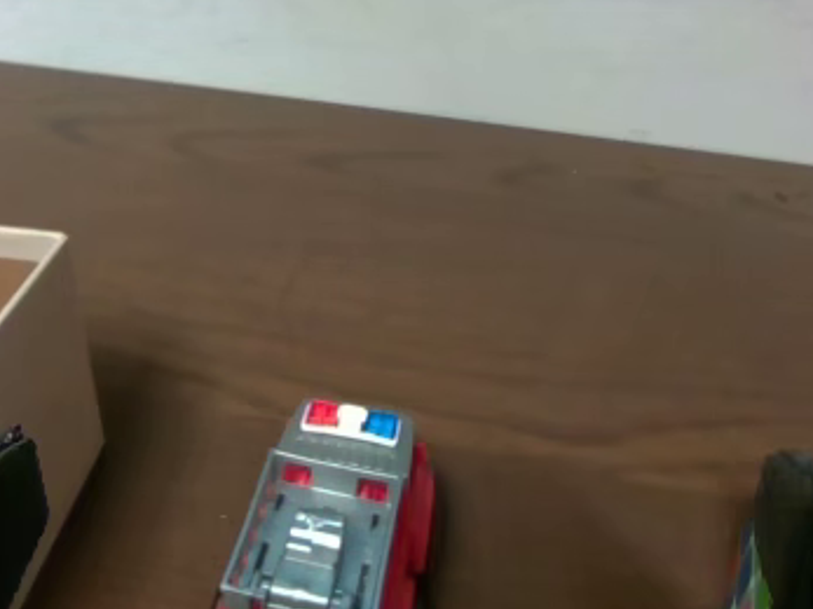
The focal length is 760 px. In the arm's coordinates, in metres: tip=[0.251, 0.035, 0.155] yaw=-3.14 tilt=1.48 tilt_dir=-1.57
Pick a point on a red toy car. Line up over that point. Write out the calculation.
Red toy car: pixel (329, 565)
Spot straight below the gripper: below the picture
Error right in the picture ≈ -0.014 m
Error up in the picture ≈ 0.055 m
Picture right, in the arm's axes = (cos(yaw), sin(yaw)) = (cos(-3.14), sin(-3.14)) = (-1.000, -0.002)
Picture up, in the arm's axes = (-sin(yaw), cos(yaw)) = (0.002, -1.000)
Move = error right × picture right + error up × picture up = -0.014 × (-1.000, -0.002) + 0.055 × (0.002, -1.000) = (0.014, -0.055) m
Goal = tip + move = (0.251, 0.035) + (0.014, -0.055) = (0.265, -0.020) m
Distance to move = √(0.014² + (-0.055)²) = 0.057 m
Lined up before moving (within 0.02 m)? 0.057 ≥ 0.02, so no
